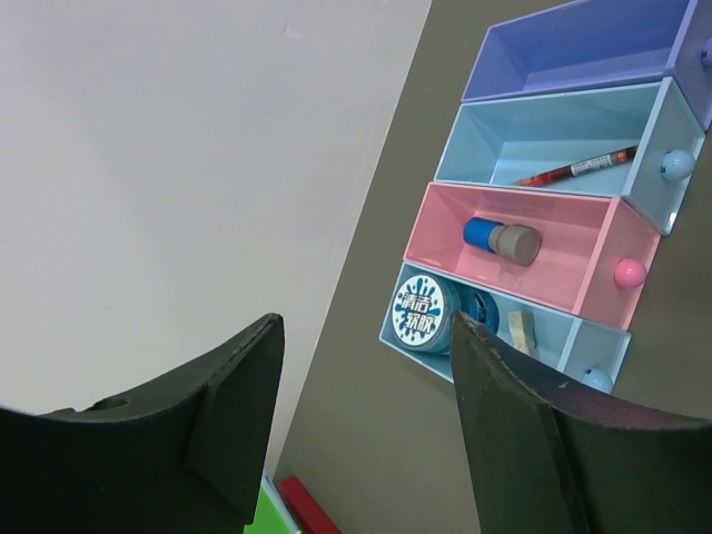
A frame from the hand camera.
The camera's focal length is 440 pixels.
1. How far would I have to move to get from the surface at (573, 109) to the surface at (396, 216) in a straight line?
Approximately 24.5 centimeters
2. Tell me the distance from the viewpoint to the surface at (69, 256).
Approximately 40.7 centimeters
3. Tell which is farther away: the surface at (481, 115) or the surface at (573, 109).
The surface at (481, 115)
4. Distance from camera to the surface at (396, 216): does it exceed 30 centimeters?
Yep
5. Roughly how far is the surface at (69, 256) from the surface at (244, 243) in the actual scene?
Approximately 17.2 centimeters
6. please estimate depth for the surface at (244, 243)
Approximately 50.5 centimeters
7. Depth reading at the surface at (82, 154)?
Approximately 39.8 centimeters
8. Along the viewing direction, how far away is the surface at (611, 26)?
Approximately 32.7 centimeters
